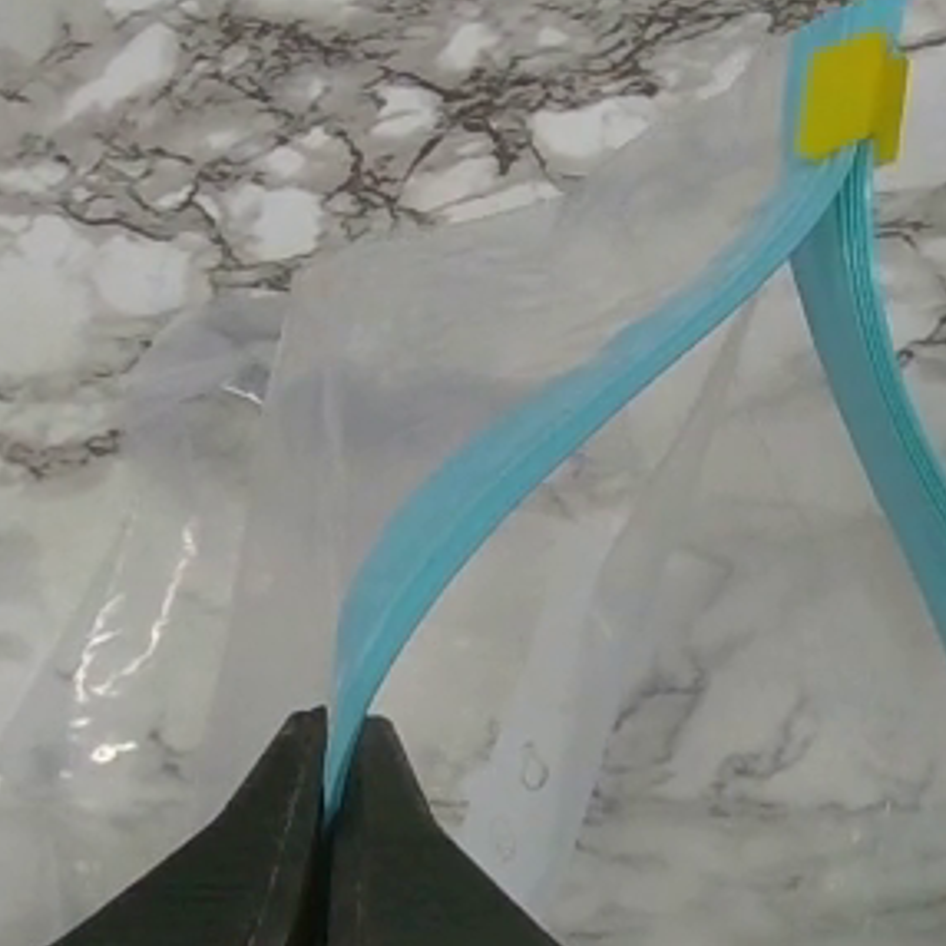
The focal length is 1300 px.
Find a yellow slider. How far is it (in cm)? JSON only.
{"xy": [848, 90], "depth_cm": 14.7}
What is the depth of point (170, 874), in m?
0.096
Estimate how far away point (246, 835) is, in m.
0.104
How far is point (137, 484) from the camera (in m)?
0.366
